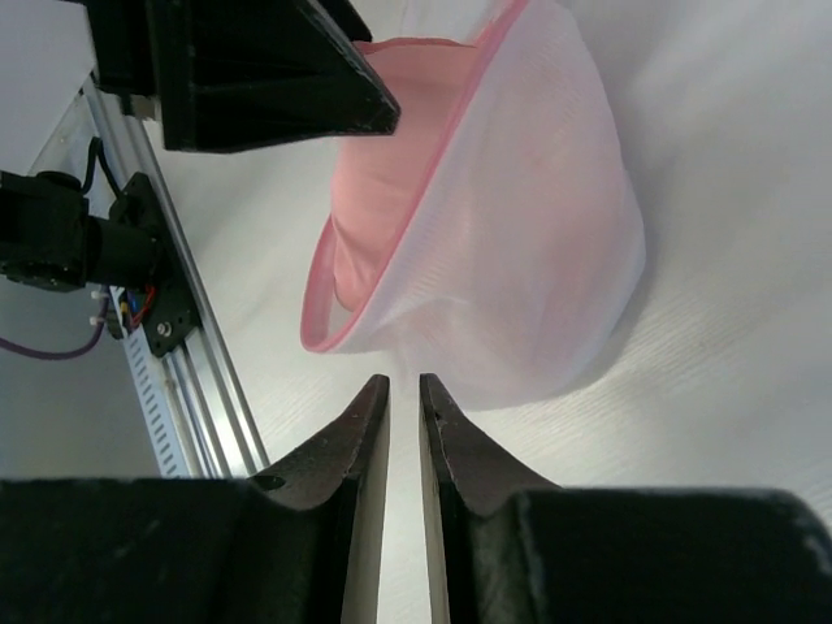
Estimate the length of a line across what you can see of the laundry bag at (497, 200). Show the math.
Actual size ≈ 16.2 cm
Endpoints: (337, 165), (643, 232)
Apparent size = √((643 − 337)² + (232 − 165)²) = 313 px
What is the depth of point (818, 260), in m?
0.228
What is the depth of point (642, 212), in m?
0.270
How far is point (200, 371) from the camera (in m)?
0.461
